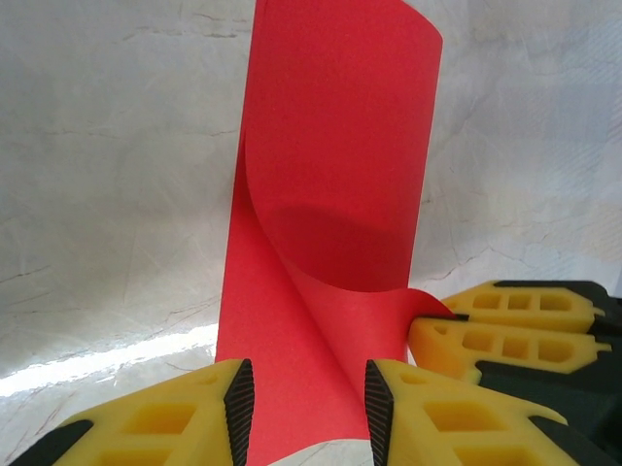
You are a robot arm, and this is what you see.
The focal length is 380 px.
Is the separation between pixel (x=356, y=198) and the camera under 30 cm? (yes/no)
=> Yes
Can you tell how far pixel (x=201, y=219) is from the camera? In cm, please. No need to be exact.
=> 12 cm from the camera.
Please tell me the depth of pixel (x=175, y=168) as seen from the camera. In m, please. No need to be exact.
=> Estimated at 0.11 m.
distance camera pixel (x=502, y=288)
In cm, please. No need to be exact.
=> Maybe 16 cm.
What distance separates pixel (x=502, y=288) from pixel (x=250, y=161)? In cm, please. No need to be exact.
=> The distance is about 12 cm.
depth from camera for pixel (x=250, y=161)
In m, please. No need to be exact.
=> 0.12 m from the camera.
